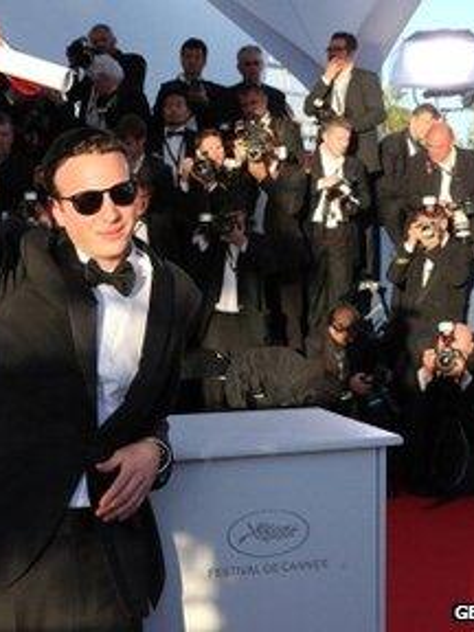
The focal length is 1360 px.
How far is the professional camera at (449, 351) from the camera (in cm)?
646.9
